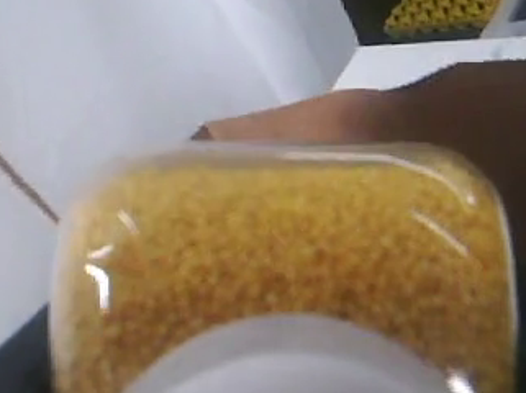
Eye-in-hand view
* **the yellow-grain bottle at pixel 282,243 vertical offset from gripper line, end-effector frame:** up by 28 mm
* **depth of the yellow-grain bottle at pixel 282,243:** 88 mm
